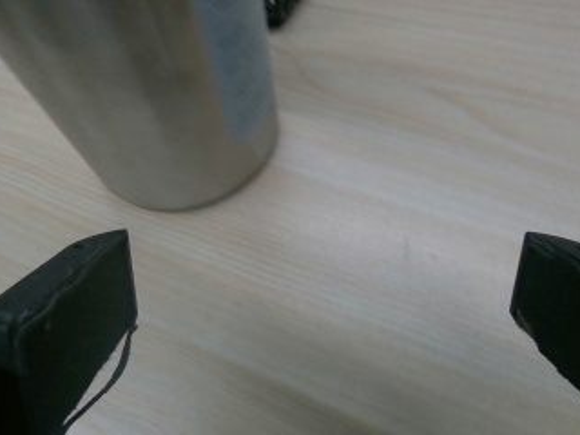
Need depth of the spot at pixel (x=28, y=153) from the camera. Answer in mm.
195 millimeters, roughly.
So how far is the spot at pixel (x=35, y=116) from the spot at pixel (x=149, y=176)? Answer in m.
roughly 0.106 meters
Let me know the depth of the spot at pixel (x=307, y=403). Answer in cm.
It's roughly 13.0 centimeters from the lens.
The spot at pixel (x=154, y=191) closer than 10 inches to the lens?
Yes
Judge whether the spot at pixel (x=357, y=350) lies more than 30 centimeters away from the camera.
No
